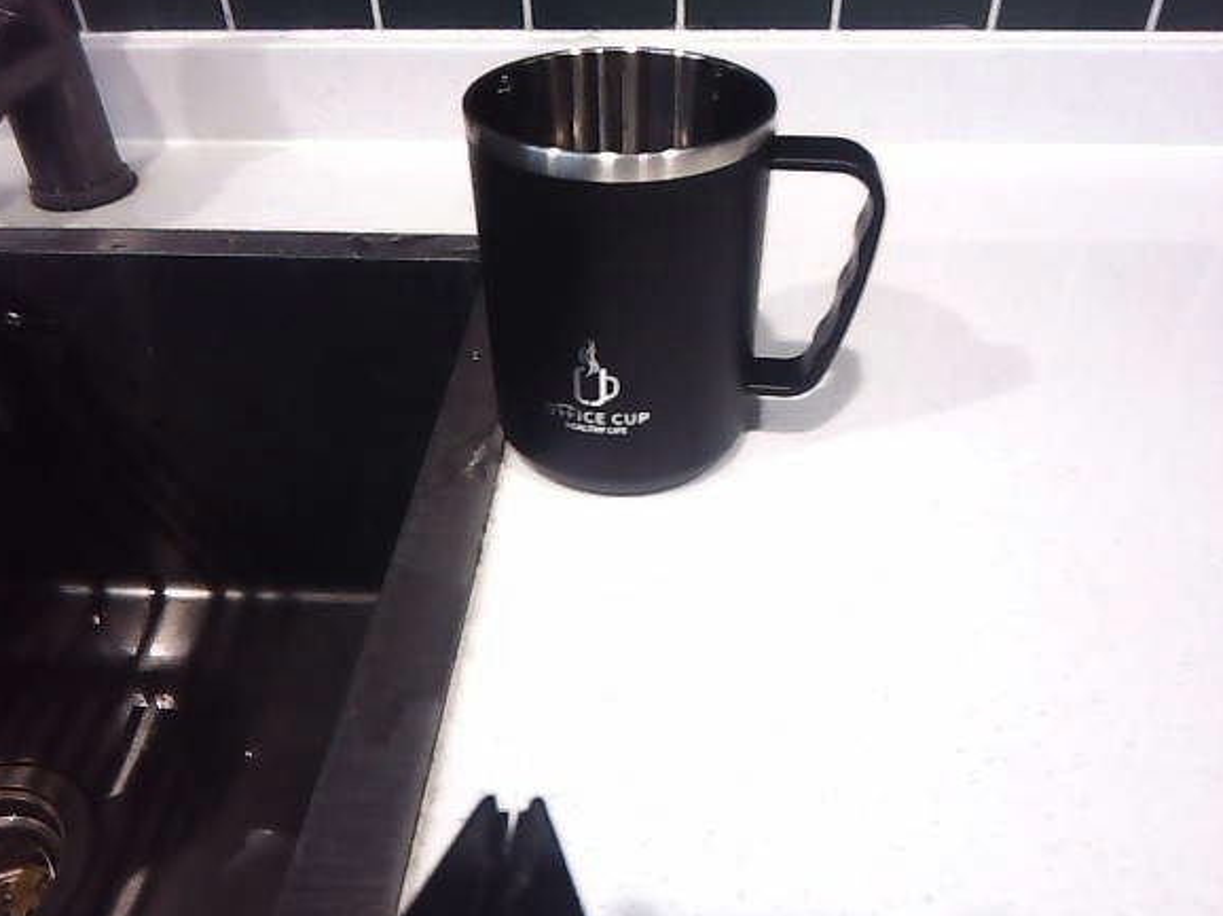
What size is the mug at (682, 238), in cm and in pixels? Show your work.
Actual size ≈ 12.7 cm
Edge pixels: (662, 49), (708, 465)
Size in the image = sqrt((708 - 662)^2 + (465 - 49)^2) = 419 px
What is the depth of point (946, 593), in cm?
26.7
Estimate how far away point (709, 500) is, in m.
0.299
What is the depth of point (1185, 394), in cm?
33.8
